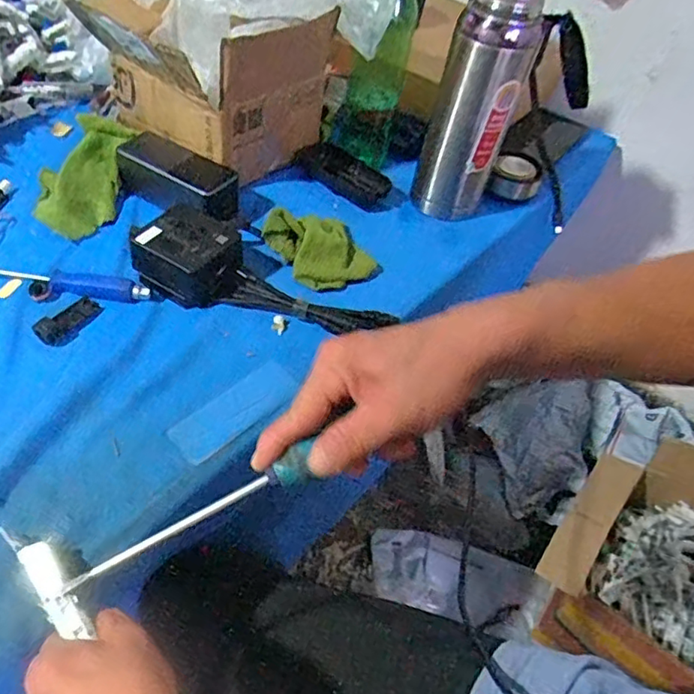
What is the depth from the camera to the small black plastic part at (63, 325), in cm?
50.5
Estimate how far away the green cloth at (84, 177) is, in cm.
62.8
